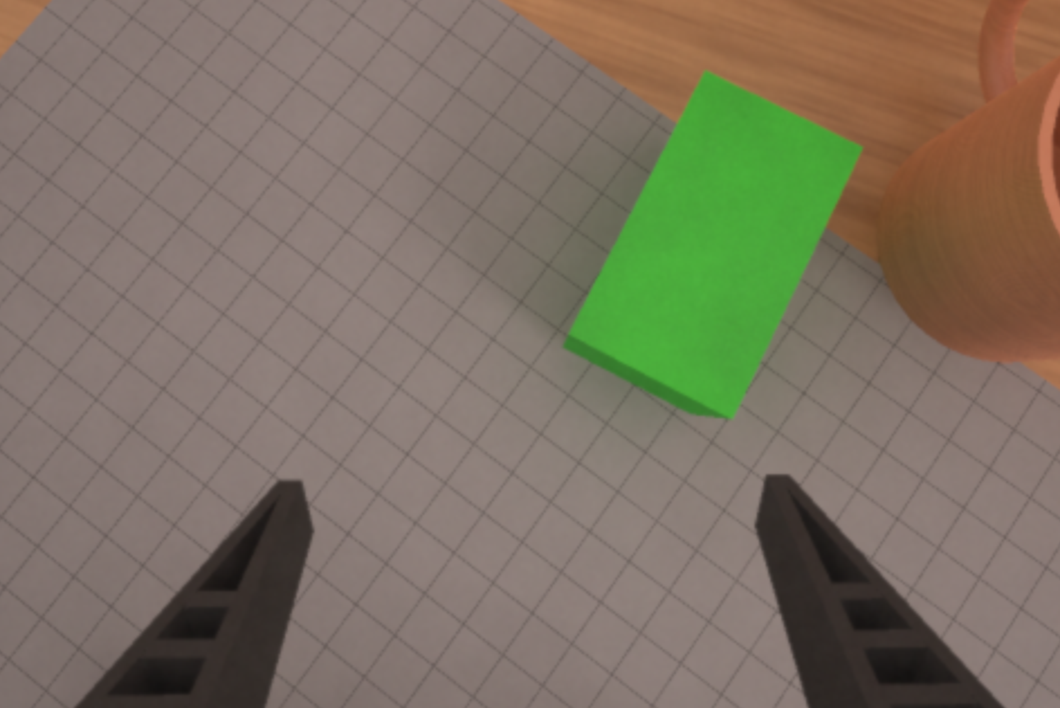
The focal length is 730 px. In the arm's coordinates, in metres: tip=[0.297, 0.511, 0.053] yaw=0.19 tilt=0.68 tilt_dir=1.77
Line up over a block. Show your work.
Block: at (713, 250)
Going straight down, the gripper lands at: (537, 455)
Error right in the picture ~ 0.049 m
Error up in the picture ~ 0.058 m
Picture right, in the arm's axes = (cos(yaw), sin(yaw)) = (cos(0.19), sin(0.19)) = (0.982, 0.189)
Picture up, in the arm's axes = (-sin(yaw), cos(yaw)) = (-0.189, 0.982)
Move = error right * picture right + error up * picture up = 0.049 * (0.982, 0.189) + 0.058 * (-0.189, 0.982) = (0.037, 0.066) m
Target = tip + move = (0.297, 0.511) + (0.037, 0.066) = (0.334, 0.577) m
Distance to move = sqrt(0.037**2 + 0.066**2) = 0.076 m
Lined up before moving (within 0.02 m)? 0.076 >= 0.02, so no
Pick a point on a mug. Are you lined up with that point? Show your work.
Mug: at (995, 196)
Going straight down, the gripper lands at: (537, 455)
Error right in the picture ~ 0.118 m
Error up in the picture ~ 0.068 m
Picture right, in the arm's axes = (cos(yaw), sin(yaw)) = (cos(0.19), sin(0.19)) = (0.982, 0.189)
Picture up, in the arm's axes = (-sin(yaw), cos(yaw)) = (-0.189, 0.982)
Move = error right * picture right + error up * picture up = 0.118 * (0.982, 0.189) + 0.068 * (-0.189, 0.982) = (0.103, 0.089) m
Target = tip + move = (0.297, 0.511) + (0.103, 0.089) = (0.400, 0.600) m
Distance to move = sqrt(0.103**2 + 0.089**2) = 0.136 m
Lined up (within 0.02 m)? 0.136 >= 0.02, so no
